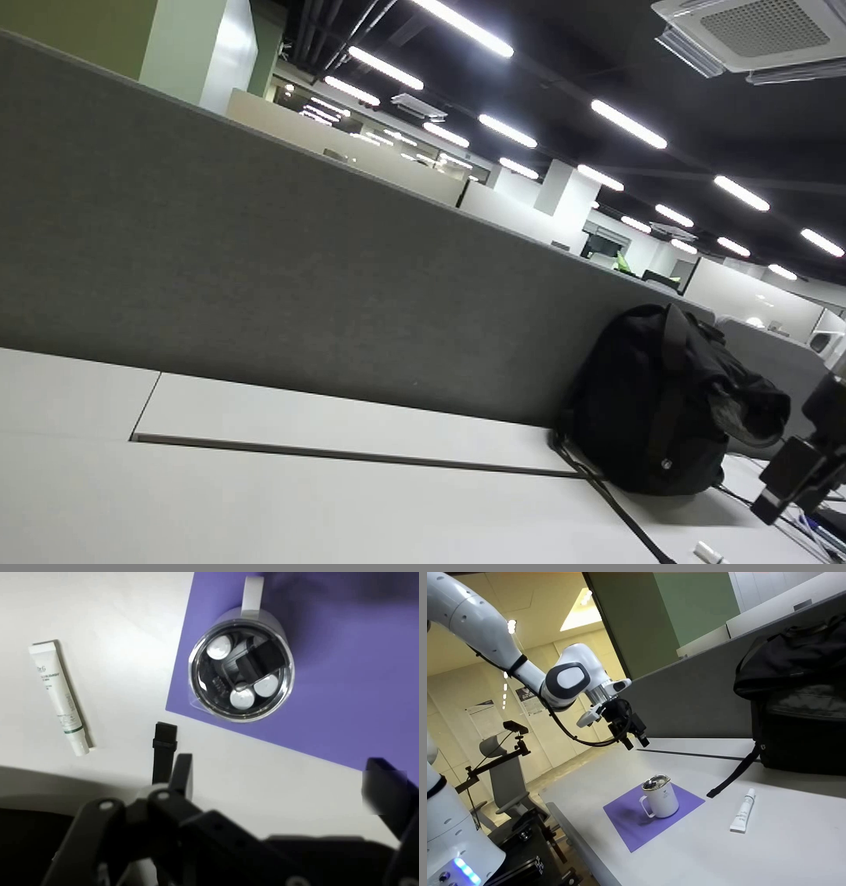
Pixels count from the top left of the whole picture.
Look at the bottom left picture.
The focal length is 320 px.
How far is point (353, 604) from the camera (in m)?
0.312
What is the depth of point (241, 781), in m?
0.428
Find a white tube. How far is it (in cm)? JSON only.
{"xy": [59, 699], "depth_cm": 38.5}
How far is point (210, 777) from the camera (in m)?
0.431
